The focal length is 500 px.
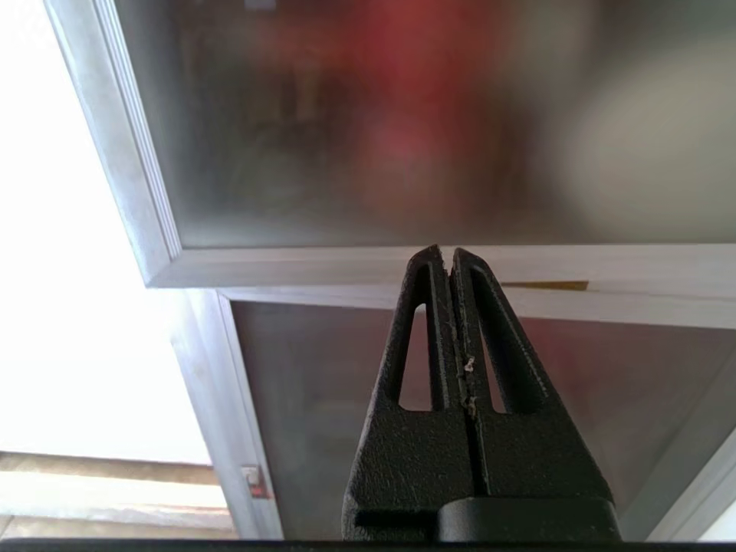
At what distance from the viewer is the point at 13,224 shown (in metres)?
0.729

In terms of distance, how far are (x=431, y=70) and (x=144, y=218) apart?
0.265 meters

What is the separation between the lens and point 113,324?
0.837 m

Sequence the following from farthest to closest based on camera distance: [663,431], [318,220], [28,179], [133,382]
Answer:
[133,382]
[28,179]
[663,431]
[318,220]

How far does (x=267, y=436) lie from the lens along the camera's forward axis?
610mm

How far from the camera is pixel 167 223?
43.0 cm

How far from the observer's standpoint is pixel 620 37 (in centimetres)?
30.3

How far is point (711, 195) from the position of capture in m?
0.361

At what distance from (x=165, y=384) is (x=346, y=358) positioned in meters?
0.553

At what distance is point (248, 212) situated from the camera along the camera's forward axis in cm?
41.5

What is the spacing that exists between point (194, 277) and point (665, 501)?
25.47 inches

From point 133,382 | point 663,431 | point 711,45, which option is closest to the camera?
point 711,45

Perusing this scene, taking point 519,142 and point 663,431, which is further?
point 663,431

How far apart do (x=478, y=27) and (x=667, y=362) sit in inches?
14.40

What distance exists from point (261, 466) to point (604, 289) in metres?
0.477

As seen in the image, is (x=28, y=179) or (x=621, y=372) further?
(x=28, y=179)

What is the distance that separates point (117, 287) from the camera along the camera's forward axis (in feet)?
2.574

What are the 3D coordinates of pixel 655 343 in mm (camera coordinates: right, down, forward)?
(276, 65, 453)

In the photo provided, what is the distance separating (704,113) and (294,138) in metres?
0.292

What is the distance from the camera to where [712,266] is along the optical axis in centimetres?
39.4

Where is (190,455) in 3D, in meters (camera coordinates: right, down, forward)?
(-0.370, 0.376, 1.068)

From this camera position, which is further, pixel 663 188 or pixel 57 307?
pixel 57 307

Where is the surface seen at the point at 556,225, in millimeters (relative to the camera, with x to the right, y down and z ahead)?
(153, -41, 391)
